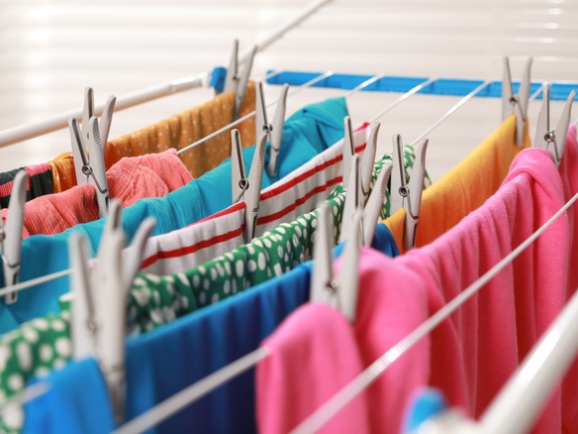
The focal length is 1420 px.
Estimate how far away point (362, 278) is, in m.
0.859
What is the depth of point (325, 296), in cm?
84.4
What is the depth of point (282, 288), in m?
0.883
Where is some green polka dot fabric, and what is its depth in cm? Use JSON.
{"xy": [162, 300], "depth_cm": 86.9}
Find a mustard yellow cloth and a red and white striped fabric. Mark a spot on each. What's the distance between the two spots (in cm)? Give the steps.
Mustard yellow cloth: at (462, 187), depth ≈ 113.6 cm
Red and white striped fabric: at (268, 218), depth ≈ 108.7 cm
Difference in the image plane ≈ 15.9 cm
Depth difference = 113.6 - 108.7 = 4.9 cm
Straight-line distance = √(difference in the image plane² + depth difference²) = √(15.9² + 4.9²) = 16.6 cm
